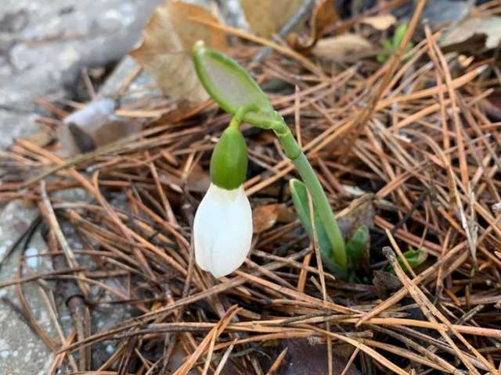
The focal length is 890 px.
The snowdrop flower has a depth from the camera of 7 inches.
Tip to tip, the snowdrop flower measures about 1 inch.
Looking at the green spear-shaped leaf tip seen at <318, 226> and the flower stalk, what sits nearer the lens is the flower stalk.
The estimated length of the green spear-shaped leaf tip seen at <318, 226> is 1 inch.
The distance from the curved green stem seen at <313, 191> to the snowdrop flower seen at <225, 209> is 1 inch.
